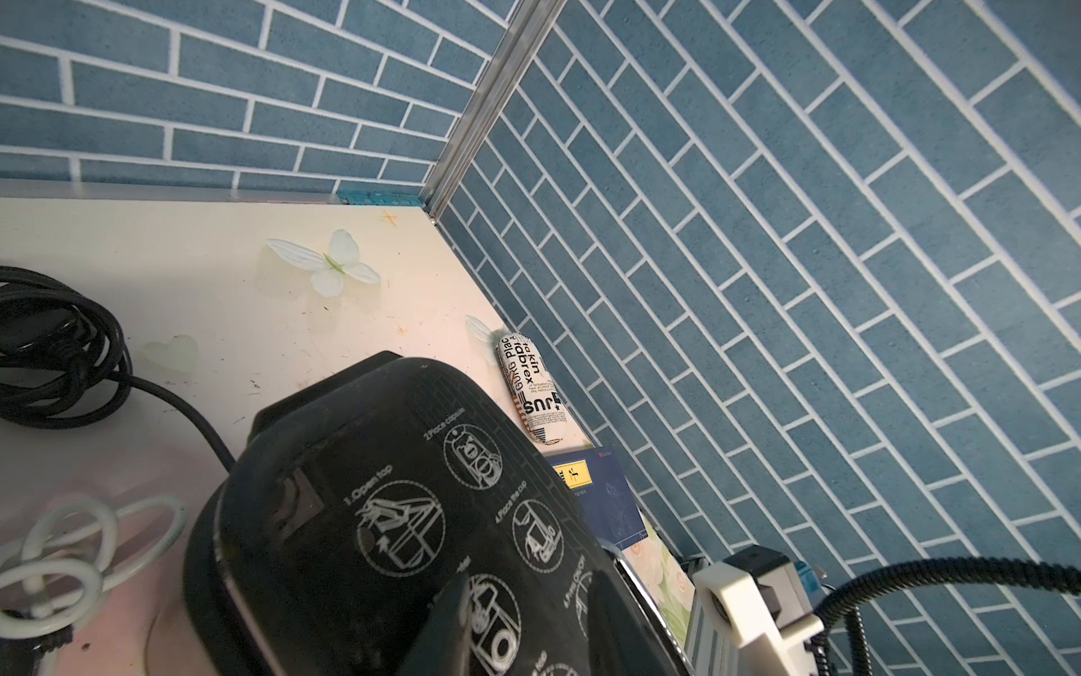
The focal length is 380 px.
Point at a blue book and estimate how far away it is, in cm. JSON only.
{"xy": [591, 472], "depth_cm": 52.7}
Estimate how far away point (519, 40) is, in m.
0.496
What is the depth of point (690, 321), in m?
0.514
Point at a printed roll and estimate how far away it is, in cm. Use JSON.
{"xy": [542, 409], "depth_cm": 49.3}
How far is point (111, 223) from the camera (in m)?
0.313
